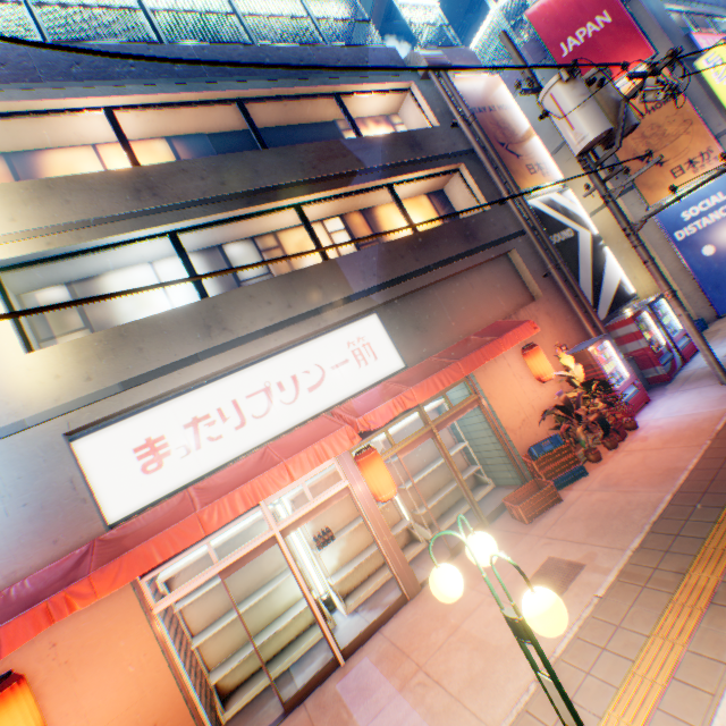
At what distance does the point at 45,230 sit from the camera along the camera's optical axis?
614cm

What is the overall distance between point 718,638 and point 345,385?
6.02 metres

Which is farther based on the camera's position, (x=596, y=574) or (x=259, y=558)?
(x=259, y=558)

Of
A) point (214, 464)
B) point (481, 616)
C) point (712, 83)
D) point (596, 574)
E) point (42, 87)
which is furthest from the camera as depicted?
point (712, 83)

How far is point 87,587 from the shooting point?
4.32 m

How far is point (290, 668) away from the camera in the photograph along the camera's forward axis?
6.66 metres

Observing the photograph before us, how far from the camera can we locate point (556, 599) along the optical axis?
2.43 m

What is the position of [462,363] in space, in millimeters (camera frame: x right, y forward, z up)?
(2026, 7410, -12)

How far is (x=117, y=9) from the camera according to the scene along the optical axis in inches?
318

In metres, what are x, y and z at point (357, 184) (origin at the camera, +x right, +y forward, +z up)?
(-0.13, 9.08, 4.47)

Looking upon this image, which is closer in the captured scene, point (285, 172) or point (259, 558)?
point (259, 558)

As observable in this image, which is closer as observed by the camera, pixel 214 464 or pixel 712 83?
pixel 214 464

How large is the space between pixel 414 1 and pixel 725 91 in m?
11.4

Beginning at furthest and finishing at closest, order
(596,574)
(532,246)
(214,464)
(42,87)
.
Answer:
1. (532,246)
2. (42,87)
3. (214,464)
4. (596,574)

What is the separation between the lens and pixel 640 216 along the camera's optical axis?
13625mm

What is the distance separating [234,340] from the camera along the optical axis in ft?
22.3

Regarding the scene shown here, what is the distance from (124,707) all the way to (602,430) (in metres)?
9.09

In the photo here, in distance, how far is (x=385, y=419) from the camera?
6.40 meters

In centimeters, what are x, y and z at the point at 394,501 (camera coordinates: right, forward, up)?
(77, 894, -342)

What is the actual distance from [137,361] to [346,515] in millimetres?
5482

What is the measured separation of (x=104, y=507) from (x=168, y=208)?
17.9 ft

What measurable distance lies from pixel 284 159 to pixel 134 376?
586 cm

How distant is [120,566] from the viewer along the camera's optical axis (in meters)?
4.49
